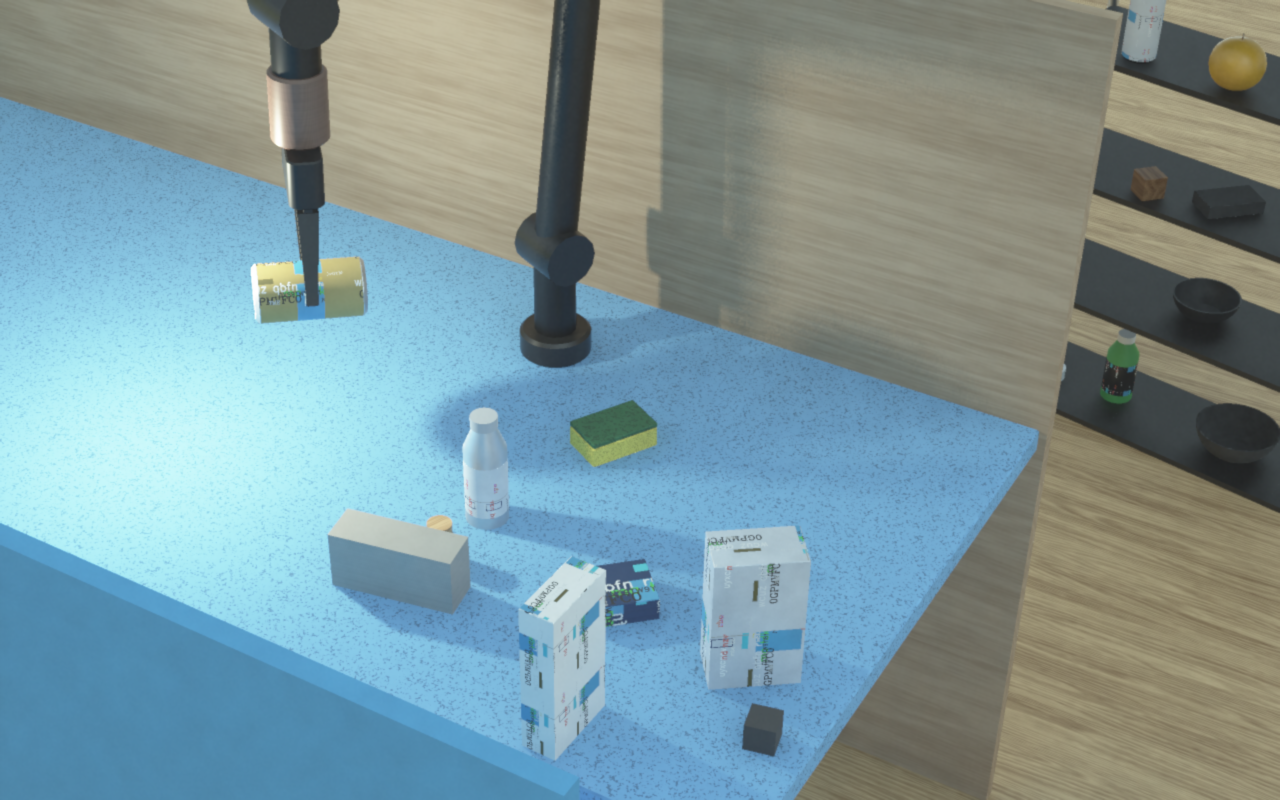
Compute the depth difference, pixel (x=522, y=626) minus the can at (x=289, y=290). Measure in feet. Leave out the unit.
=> -1.1
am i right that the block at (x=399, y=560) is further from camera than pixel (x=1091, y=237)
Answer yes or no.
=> no
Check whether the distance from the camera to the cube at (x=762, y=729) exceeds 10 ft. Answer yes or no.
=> no
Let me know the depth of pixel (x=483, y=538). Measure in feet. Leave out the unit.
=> 7.0
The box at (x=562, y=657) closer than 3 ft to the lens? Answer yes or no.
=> no
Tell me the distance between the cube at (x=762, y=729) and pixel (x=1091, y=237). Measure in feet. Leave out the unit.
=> 7.5
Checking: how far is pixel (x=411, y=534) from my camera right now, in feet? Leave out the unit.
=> 6.6
